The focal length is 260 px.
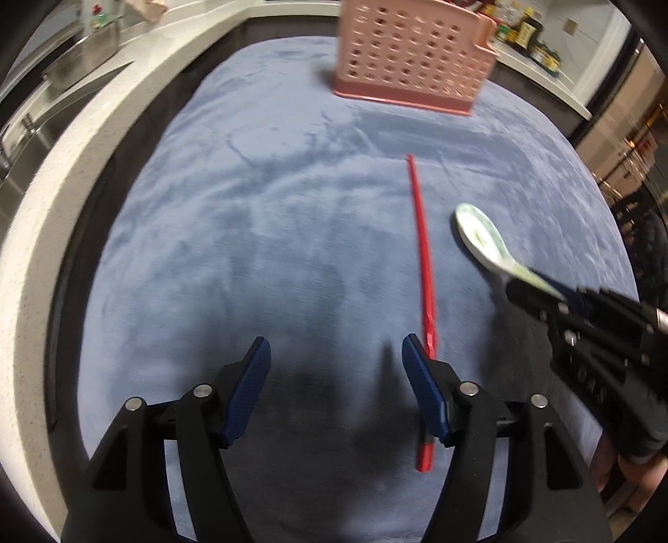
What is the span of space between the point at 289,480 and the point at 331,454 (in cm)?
3.0

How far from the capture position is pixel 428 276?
160 millimetres

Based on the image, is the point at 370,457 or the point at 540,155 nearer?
the point at 370,457

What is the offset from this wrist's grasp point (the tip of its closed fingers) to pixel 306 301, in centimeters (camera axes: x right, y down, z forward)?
(-1.6, -1.7, 1.8)

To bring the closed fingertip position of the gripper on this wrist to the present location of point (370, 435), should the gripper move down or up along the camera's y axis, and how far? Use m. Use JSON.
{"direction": "down", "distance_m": 0.057}

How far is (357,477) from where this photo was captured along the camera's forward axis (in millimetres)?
111

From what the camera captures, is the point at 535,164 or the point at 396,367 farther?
the point at 535,164

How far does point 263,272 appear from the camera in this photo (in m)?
0.152

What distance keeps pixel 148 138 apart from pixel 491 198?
0.424m

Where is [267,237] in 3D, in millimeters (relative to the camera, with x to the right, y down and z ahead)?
(-43, -22, 162)

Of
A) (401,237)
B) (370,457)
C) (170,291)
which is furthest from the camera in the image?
(401,237)

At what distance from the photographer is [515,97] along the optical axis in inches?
13.87

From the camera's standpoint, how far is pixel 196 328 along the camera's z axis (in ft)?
0.436

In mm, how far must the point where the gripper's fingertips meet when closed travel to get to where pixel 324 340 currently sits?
13

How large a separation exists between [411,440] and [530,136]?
0.417 meters

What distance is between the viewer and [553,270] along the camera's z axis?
0.176m

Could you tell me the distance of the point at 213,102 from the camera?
232mm

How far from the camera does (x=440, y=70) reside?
7.99 inches

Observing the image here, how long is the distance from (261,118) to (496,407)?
27.7 centimetres

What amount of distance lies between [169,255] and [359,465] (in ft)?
0.581

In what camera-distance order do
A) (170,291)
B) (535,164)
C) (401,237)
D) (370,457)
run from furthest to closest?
(535,164), (401,237), (170,291), (370,457)

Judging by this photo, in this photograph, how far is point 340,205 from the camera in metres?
0.178

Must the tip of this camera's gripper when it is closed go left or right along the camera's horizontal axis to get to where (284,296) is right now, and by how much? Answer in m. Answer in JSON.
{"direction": "left", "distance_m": 0.029}

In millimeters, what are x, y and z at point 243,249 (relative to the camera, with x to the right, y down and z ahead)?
(-58, -14, 156)

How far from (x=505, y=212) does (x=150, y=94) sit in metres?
0.438

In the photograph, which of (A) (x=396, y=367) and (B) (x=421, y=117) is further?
(B) (x=421, y=117)

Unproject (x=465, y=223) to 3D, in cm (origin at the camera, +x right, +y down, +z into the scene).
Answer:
(9.7, -3.5, 17.2)
